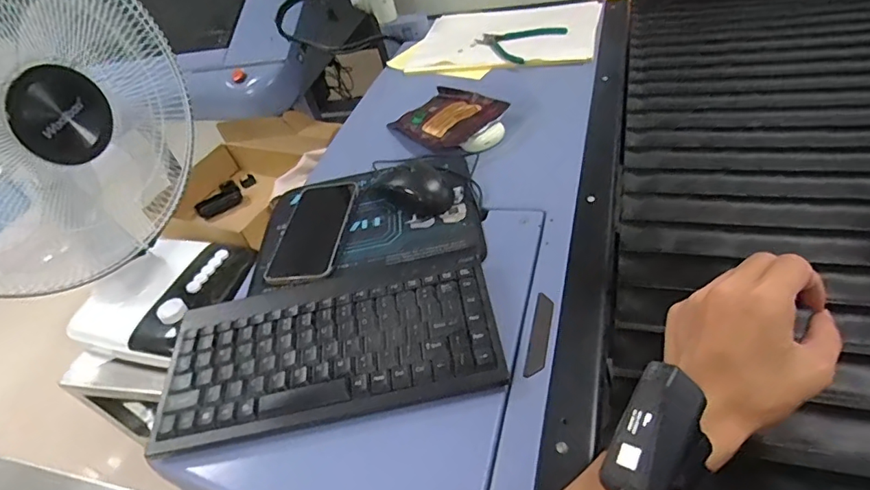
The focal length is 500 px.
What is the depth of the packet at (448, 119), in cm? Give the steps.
Opposite edges: (388, 123), (498, 142)
Physical size parallel to the image plane: about 16.3 cm
Size in pixels = sqrt((498 - 388)^2 + (142 - 123)^2) = 112 px
Distance = focal length * physical size / size in pixels = 500 * 16.3 / 112 = 72.8 cm
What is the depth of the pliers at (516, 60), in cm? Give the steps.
Opposite edges: (474, 42), (567, 33)
Physical size parallel to the image plane: about 15.6 cm
Size in pixels = sqrt((567 - 474)^2 + (42 - 33)^2) = 93 px
Distance = focal length * physical size / size in pixels = 500 * 15.6 / 93 = 83.9 cm
